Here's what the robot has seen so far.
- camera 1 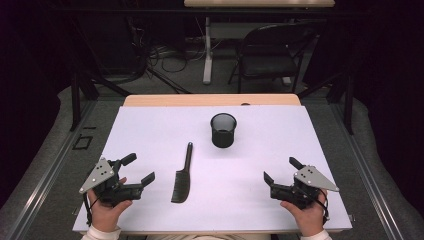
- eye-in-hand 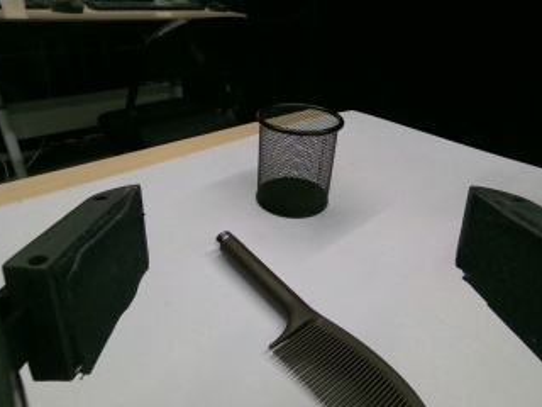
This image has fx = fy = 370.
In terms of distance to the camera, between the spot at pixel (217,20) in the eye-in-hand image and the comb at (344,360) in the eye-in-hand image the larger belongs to the spot at pixel (217,20) in the eye-in-hand image.
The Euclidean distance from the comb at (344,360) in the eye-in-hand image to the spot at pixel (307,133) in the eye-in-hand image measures 20 centimeters.
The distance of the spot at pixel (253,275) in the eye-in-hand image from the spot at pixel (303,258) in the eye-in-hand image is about 6 centimeters.
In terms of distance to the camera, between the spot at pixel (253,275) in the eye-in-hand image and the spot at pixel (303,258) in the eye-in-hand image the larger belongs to the spot at pixel (303,258) in the eye-in-hand image.
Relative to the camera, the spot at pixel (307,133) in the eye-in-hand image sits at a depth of 34 centimeters.
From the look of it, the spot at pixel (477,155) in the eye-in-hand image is 58 centimeters from the camera.
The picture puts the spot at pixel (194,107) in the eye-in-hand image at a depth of 141 centimeters.
